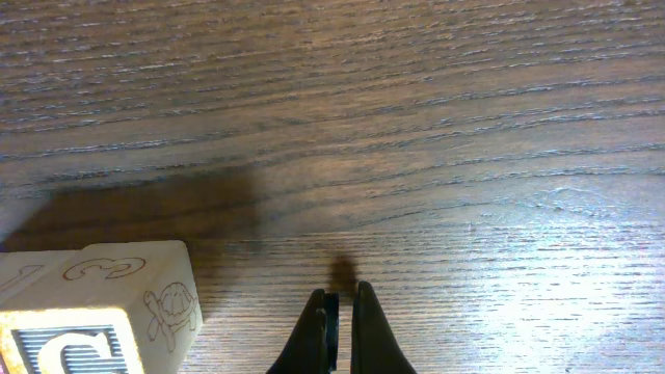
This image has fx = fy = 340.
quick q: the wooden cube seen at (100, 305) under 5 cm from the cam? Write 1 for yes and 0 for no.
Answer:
0
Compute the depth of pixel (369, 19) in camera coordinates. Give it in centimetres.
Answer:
7.9 cm
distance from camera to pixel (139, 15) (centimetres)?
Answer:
7.9 cm
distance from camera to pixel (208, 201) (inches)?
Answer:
3.7 in
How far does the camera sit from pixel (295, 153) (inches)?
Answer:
3.5 in
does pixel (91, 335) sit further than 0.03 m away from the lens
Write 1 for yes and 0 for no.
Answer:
1
